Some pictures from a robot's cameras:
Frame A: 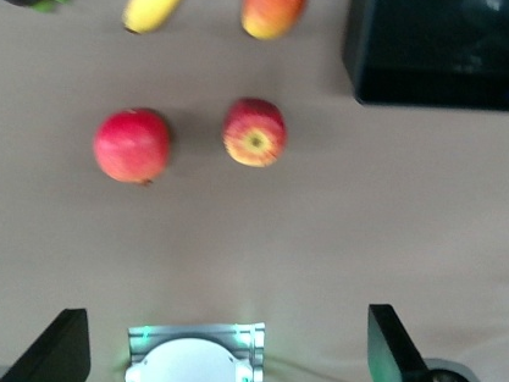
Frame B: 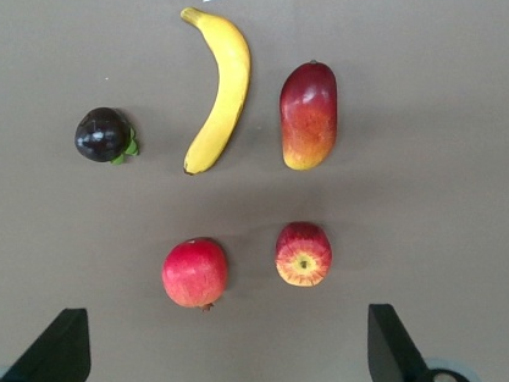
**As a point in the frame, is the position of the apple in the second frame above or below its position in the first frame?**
Below.

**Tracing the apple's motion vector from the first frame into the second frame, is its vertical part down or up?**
Down.

